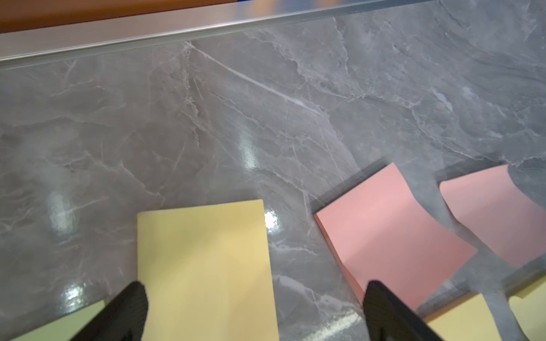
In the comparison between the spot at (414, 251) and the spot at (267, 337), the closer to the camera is the spot at (267, 337).
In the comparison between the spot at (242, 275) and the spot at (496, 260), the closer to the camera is the spot at (242, 275).
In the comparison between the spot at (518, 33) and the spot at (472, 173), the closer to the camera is the spot at (472, 173).
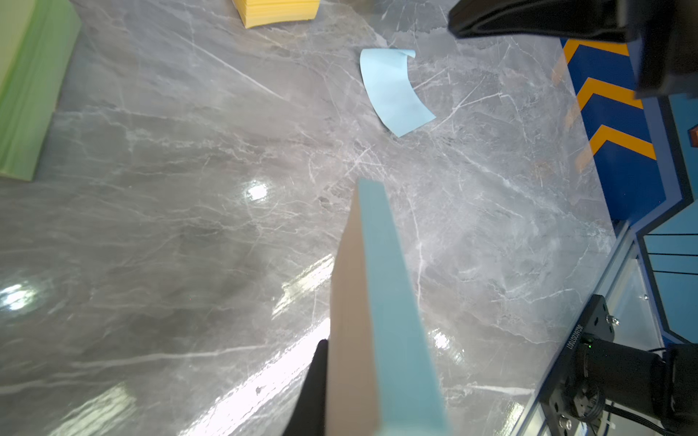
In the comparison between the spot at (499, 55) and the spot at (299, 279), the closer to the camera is the spot at (299, 279).
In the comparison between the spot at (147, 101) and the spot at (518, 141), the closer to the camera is the spot at (147, 101).
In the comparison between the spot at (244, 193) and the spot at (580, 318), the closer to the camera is the spot at (244, 193).
